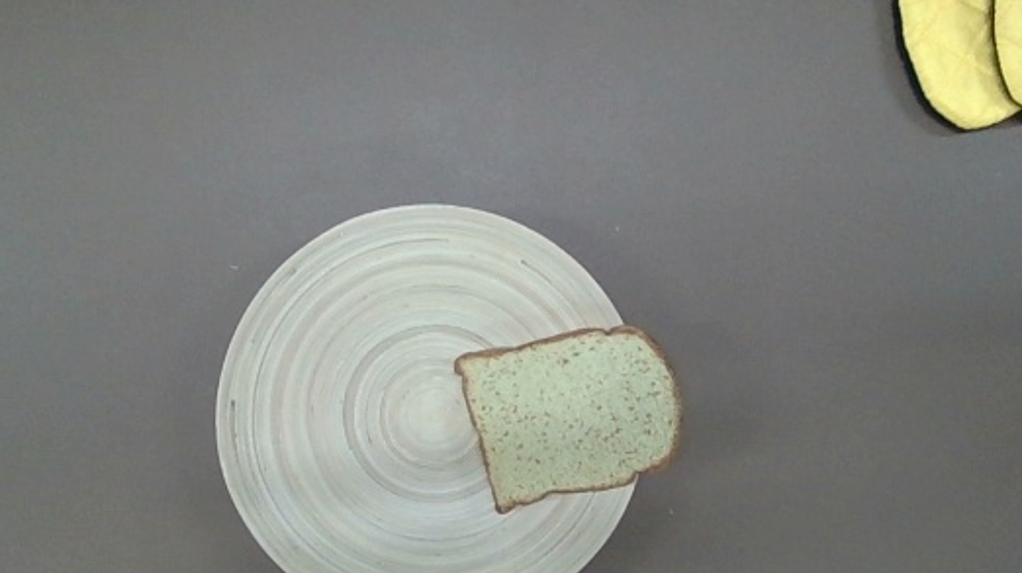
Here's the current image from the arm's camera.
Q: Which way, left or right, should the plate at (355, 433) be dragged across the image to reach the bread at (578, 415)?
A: right
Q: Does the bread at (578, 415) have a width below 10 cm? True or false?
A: False.
